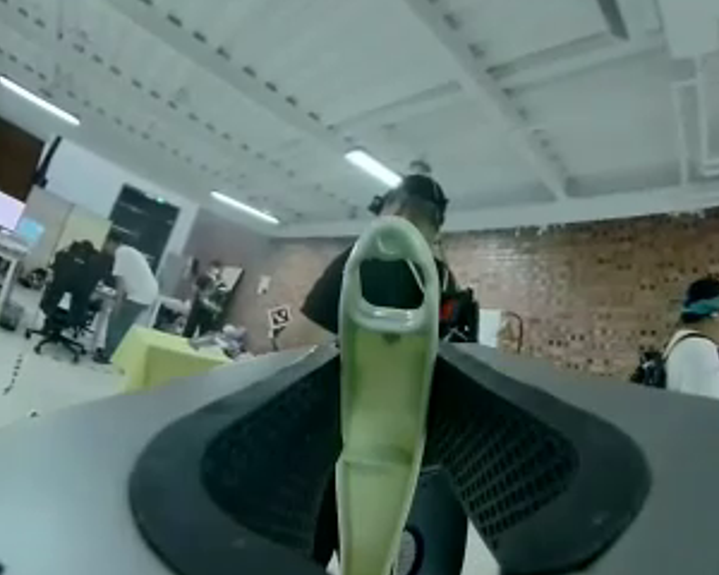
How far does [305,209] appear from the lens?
225.14 inches

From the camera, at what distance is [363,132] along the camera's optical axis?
10.373 ft

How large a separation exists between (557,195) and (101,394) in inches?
171.78

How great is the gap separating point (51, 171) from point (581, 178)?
25.043ft

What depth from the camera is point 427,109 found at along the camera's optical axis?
2.543 m

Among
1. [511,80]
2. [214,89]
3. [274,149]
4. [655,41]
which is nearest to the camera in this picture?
[655,41]

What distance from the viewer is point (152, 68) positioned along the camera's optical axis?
2.806 metres

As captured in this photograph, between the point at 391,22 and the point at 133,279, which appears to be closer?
the point at 391,22

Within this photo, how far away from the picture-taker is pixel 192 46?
224.0cm

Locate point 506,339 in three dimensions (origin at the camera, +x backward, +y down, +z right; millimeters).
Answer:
(-3050, 479, 1231)

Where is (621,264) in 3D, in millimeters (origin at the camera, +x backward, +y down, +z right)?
(-2690, -61, 2192)

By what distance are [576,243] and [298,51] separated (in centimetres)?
290.8

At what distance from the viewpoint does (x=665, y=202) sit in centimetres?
243.1

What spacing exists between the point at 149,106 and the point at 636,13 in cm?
453.0

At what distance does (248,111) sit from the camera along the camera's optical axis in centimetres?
325.1

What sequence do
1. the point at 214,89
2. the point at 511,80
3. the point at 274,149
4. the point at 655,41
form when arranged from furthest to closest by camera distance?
the point at 274,149 → the point at 214,89 → the point at 511,80 → the point at 655,41

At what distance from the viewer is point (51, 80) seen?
3465 millimetres

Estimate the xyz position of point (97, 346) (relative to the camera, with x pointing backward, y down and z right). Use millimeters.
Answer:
(-3779, 830, -2917)

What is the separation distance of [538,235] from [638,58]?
6.454 ft

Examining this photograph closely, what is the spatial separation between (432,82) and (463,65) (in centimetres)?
48.9

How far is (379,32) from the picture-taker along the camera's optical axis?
6.101 feet

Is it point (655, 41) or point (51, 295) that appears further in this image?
point (51, 295)

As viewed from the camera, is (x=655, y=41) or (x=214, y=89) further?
(x=214, y=89)
